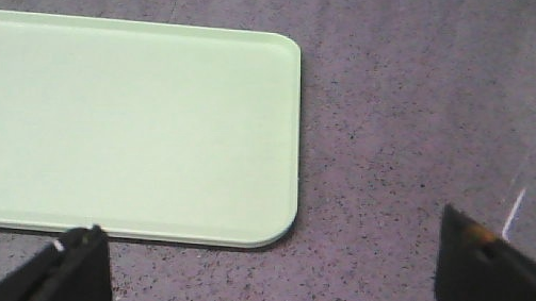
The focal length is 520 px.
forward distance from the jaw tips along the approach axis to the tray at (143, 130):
298 millimetres.
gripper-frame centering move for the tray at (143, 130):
100 millimetres to the left and 89 millimetres down.
